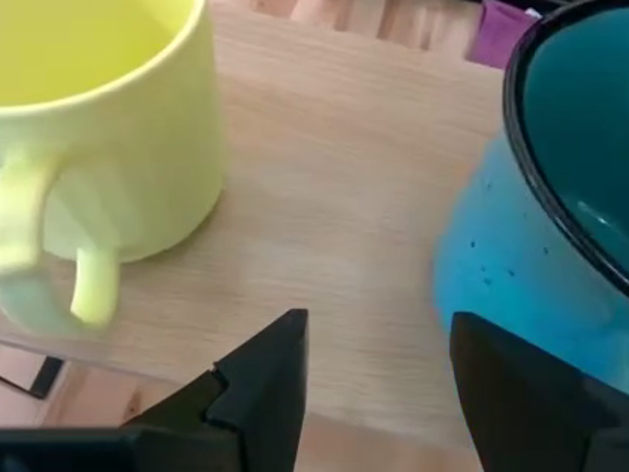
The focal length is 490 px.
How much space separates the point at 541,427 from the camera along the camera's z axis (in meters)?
0.066

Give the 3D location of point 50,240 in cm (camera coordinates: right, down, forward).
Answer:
(-8.2, 0.1, 15.4)

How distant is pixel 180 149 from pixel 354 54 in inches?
5.51

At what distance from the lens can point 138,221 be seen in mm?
154

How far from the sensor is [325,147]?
0.226 meters

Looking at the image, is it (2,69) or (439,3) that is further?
(439,3)

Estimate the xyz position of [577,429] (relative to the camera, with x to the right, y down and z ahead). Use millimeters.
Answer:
(33, 24, 58)

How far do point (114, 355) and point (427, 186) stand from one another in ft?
0.481

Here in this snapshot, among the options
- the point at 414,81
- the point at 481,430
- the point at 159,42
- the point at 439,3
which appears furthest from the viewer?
the point at 439,3

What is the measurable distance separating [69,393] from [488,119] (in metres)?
0.301

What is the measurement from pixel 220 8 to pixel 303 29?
0.146 ft

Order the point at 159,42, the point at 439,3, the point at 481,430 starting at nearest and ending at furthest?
1. the point at 481,430
2. the point at 159,42
3. the point at 439,3

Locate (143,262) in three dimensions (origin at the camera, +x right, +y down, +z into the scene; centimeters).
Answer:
(-6.7, 1.1, 19.4)

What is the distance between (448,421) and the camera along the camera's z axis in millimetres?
175

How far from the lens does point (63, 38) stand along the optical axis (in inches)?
6.85

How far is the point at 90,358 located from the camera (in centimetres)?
17.6

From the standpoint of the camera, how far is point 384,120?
0.770 ft

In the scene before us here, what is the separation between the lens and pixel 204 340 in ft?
0.600

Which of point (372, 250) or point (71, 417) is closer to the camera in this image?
point (372, 250)

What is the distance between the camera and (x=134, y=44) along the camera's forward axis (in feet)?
0.579

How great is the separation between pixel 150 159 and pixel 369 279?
10.0cm

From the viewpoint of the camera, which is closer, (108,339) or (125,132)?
(125,132)

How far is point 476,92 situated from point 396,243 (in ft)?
0.326
